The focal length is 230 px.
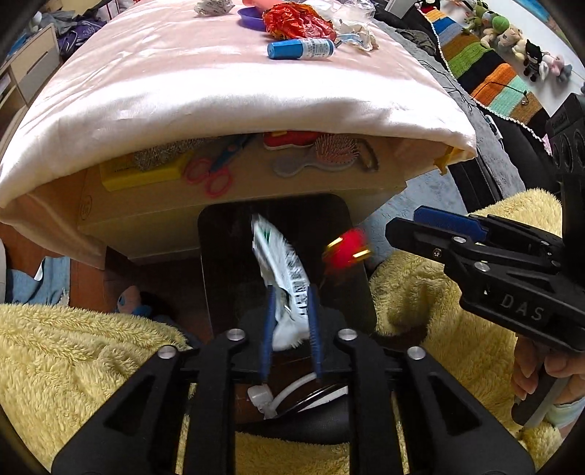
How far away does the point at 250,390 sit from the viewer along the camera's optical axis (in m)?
0.363

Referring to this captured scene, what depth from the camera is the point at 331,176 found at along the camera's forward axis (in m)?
0.305

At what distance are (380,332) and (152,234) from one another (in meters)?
0.424

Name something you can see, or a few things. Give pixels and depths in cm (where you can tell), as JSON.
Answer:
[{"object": "wrapper", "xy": [282, 270]}, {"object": "small ornament", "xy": [347, 250], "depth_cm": 20.3}]

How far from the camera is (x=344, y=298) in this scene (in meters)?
0.262

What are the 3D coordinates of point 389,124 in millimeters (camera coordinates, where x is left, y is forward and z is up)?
(-79, 157, 91)

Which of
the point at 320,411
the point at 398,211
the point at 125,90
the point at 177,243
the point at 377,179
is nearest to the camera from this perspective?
the point at 125,90

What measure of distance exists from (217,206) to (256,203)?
1.90 inches

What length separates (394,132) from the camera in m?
0.162

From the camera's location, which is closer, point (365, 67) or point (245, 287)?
point (365, 67)

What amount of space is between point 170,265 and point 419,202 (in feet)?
2.396

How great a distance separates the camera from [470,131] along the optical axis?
0.622 ft

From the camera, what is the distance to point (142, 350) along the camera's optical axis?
187mm

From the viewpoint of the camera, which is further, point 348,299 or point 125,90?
point 348,299

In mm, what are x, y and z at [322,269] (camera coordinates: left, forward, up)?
(-35, 268, -41)

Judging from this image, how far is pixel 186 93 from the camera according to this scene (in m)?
0.109

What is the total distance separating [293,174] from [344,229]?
0.098 metres

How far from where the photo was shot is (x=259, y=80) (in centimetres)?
12.3
